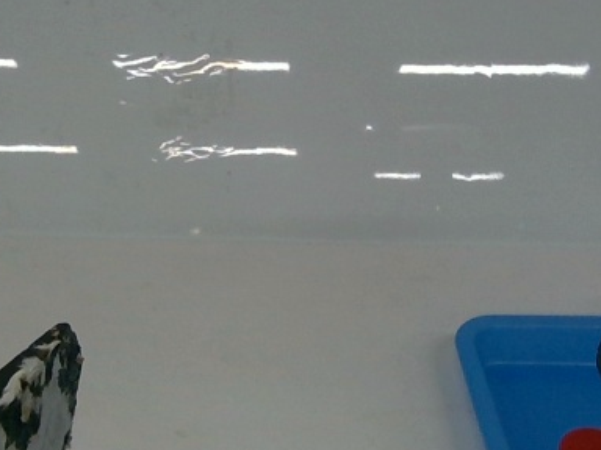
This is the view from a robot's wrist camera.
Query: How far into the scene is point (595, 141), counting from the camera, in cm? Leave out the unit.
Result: 64.1
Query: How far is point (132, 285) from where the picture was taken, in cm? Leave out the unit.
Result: 58.8
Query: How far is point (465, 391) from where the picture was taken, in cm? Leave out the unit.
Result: 47.0
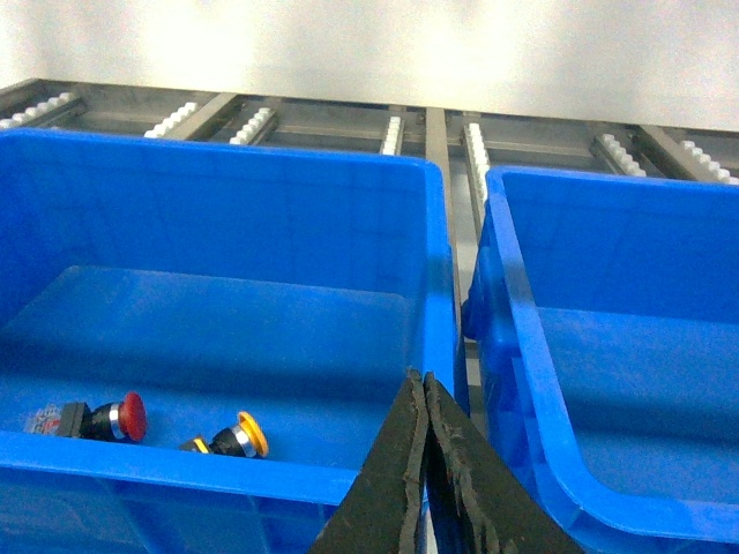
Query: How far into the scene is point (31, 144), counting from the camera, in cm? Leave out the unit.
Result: 43.7
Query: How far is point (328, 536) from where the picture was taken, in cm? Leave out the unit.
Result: 6.1
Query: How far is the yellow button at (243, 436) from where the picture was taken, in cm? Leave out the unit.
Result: 34.2
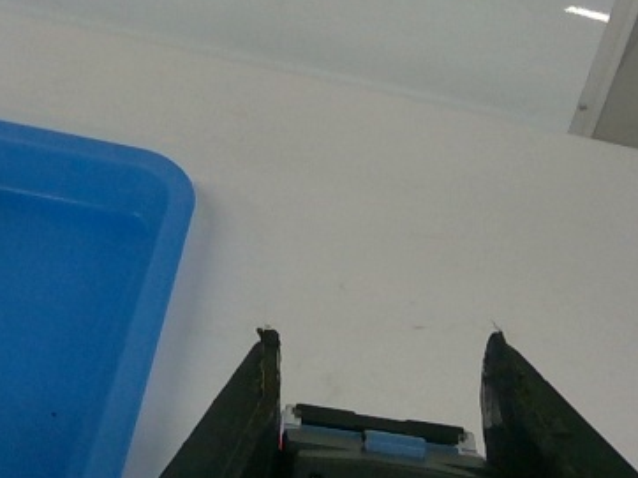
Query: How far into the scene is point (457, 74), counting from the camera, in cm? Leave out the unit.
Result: 53.4
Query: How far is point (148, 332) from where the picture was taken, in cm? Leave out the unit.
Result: 31.3
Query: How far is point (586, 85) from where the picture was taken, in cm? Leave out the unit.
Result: 53.6
